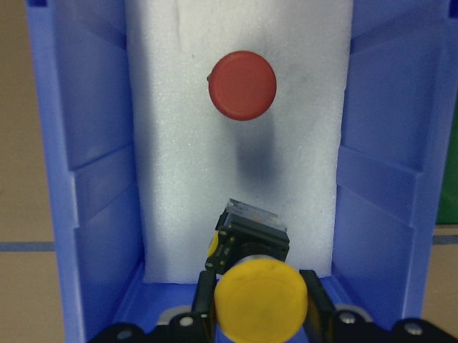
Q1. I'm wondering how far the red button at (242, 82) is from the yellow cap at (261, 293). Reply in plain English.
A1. The distance from the yellow cap at (261, 293) to the red button at (242, 82) is 11.3 cm.

